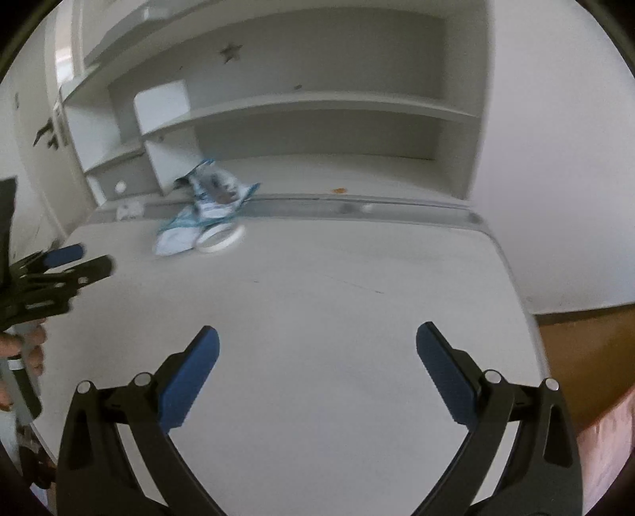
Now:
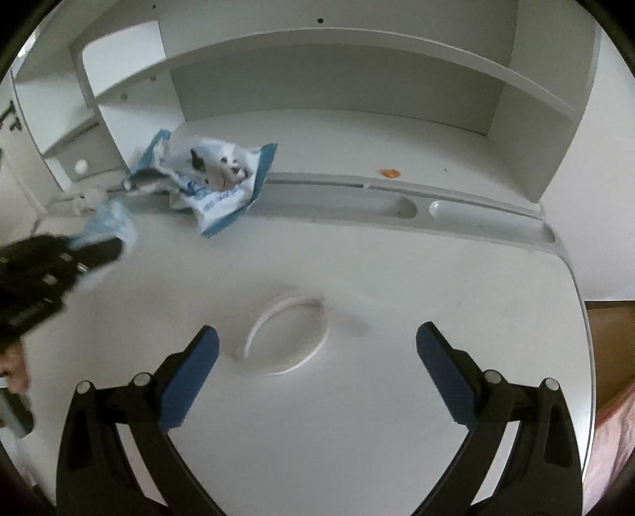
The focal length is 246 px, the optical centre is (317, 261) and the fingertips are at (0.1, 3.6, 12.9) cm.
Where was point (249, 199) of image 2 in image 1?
[236, 208]
